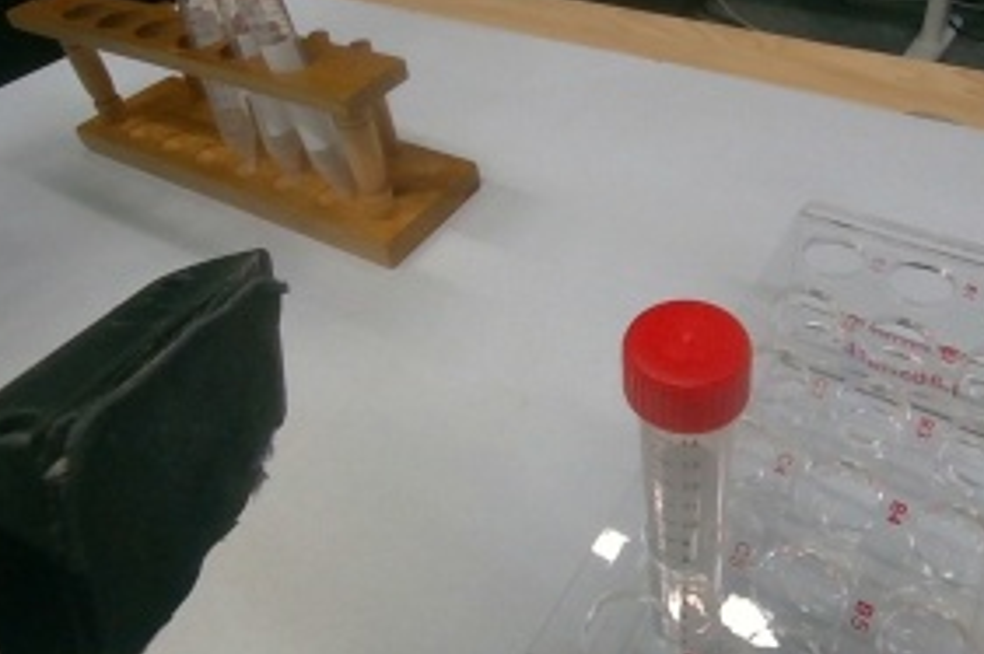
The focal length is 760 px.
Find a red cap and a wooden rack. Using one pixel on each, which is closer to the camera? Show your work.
Red cap: pixel (684, 347), depth ≈ 12.1 cm
Wooden rack: pixel (155, 131), depth ≈ 42.1 cm
Depths: 12.1 < 42.1
Closer to the camera: red cap
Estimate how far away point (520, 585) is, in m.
0.223
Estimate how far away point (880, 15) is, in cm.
181.3
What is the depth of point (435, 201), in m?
0.348
